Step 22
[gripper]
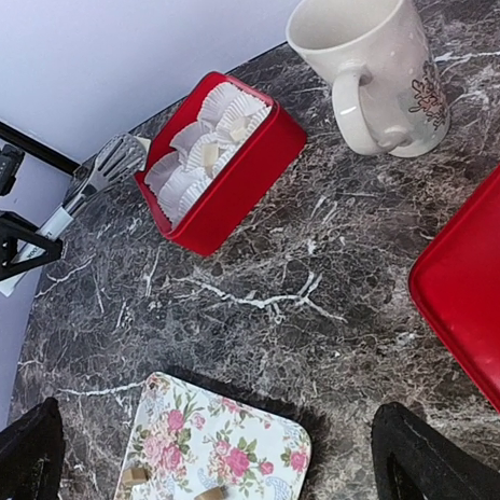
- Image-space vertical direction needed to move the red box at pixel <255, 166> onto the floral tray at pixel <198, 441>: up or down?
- Down
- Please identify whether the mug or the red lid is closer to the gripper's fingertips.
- The red lid
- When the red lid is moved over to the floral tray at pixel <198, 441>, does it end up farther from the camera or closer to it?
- Farther
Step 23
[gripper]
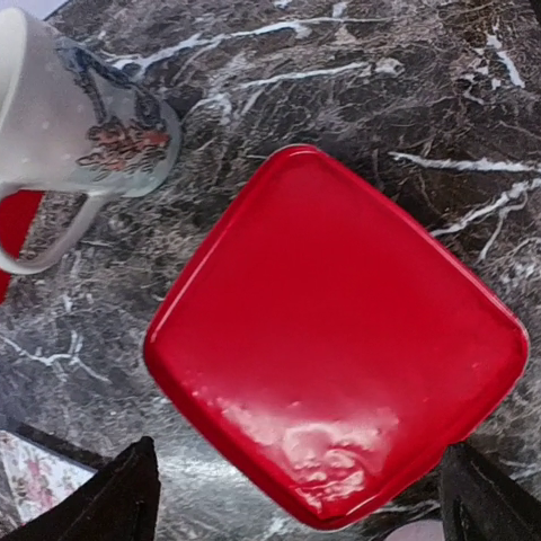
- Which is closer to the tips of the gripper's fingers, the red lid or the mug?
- The red lid
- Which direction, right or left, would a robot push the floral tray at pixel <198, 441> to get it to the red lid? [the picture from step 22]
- Right
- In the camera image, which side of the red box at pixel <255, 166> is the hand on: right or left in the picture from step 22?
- Left
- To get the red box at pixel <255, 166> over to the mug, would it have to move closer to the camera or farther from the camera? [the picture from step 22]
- Closer
